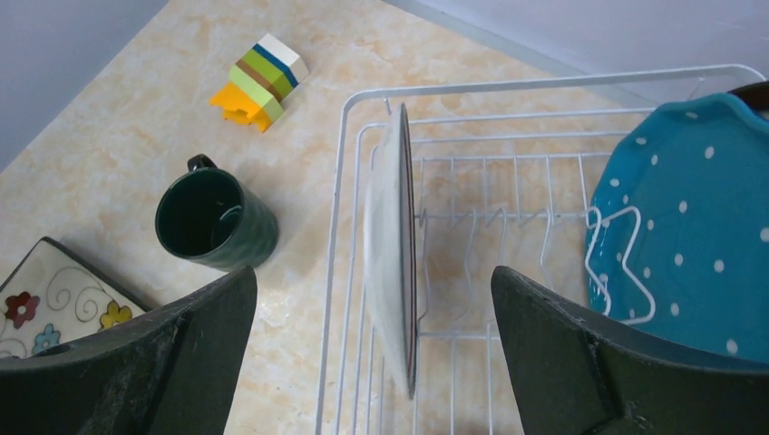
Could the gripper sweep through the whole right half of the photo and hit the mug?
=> no
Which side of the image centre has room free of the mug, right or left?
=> right
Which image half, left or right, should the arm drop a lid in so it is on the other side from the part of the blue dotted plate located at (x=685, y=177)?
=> left
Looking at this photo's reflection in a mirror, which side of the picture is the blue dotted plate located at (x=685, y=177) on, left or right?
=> left
